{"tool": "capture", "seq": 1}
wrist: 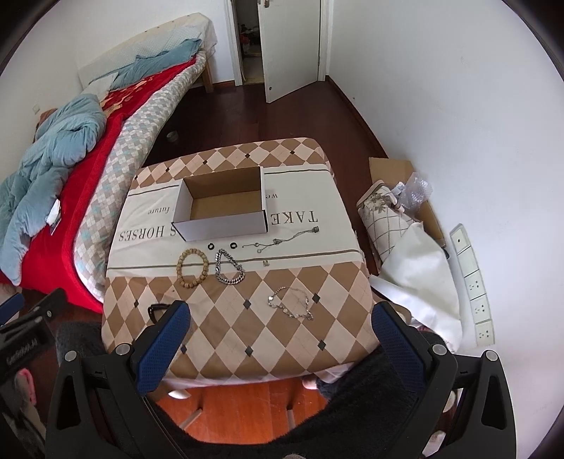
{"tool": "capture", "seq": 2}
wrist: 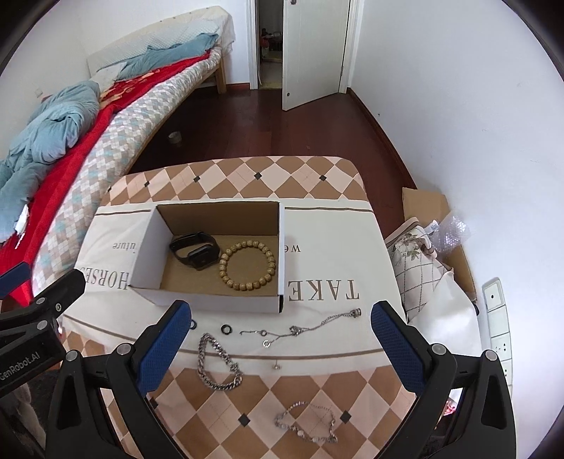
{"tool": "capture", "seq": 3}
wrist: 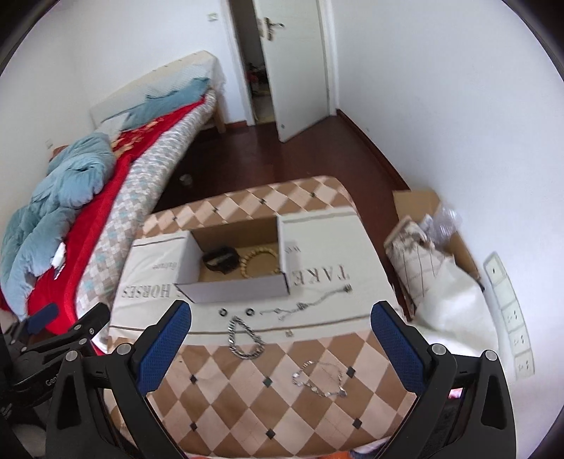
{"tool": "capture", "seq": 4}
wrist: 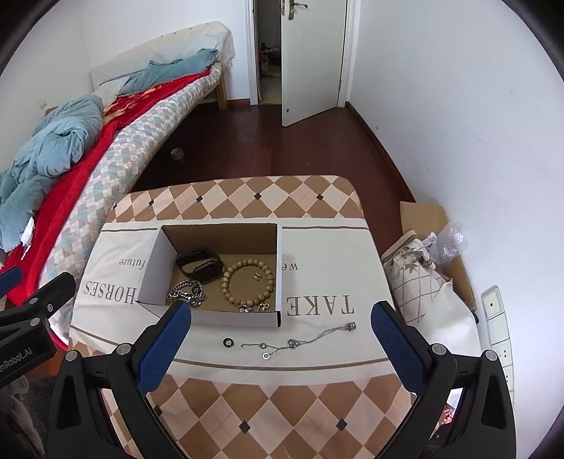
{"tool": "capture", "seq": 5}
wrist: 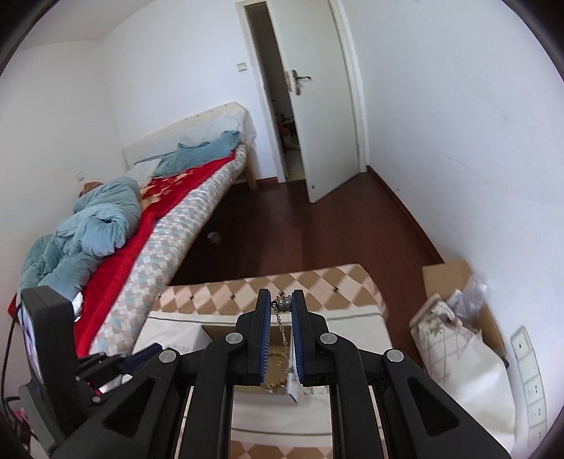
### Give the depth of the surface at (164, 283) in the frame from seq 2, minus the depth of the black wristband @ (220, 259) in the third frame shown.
-10.7 centimeters.

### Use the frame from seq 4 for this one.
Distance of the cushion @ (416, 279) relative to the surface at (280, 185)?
49.2 centimeters.

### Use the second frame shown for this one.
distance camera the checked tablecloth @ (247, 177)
39.1 centimeters.

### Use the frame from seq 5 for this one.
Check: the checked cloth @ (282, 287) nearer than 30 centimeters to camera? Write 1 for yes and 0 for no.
0

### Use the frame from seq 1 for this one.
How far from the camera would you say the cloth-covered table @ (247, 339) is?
33.9 centimeters.

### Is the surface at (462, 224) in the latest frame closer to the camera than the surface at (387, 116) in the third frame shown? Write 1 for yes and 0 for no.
1

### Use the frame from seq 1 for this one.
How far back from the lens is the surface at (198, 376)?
30.5 centimeters.

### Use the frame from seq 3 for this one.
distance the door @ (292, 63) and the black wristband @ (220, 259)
168.9 centimeters.

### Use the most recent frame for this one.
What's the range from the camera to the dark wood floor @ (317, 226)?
148.4 centimeters.

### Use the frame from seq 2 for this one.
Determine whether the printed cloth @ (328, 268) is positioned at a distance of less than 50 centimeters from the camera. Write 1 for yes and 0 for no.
1

